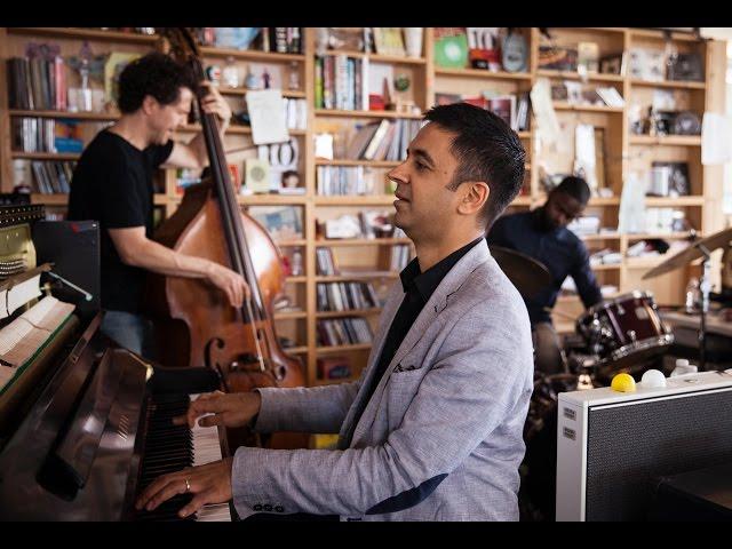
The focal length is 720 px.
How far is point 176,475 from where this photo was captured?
117cm

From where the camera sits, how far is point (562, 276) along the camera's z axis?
12.8ft

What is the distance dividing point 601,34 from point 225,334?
4.32 meters

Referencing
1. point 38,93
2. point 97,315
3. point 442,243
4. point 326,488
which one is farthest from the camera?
point 38,93

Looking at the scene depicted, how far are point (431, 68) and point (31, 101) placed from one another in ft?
8.07

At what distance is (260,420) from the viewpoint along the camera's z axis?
1.58m

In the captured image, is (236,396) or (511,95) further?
(511,95)

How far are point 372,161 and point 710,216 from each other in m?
2.90

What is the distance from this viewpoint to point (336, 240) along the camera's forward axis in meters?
4.65

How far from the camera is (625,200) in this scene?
5.46 meters

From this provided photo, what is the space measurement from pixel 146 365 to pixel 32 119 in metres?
2.72

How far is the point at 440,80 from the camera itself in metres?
5.07

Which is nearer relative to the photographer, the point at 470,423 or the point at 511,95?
the point at 470,423

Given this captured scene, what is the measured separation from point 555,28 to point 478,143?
435 centimetres

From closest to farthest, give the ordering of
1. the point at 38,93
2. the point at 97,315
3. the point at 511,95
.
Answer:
the point at 97,315
the point at 38,93
the point at 511,95

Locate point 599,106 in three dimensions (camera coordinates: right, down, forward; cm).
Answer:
(173, -124, 529)

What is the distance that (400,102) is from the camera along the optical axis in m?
4.73

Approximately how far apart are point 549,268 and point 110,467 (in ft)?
10.2

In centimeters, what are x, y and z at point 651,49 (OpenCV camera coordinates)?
(225, -177, 564)

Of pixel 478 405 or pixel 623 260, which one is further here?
pixel 623 260

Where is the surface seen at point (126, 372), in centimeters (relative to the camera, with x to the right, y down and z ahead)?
(-55, 23, 165)

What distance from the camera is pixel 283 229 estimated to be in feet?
15.1

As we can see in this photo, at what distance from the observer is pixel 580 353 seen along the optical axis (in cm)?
354
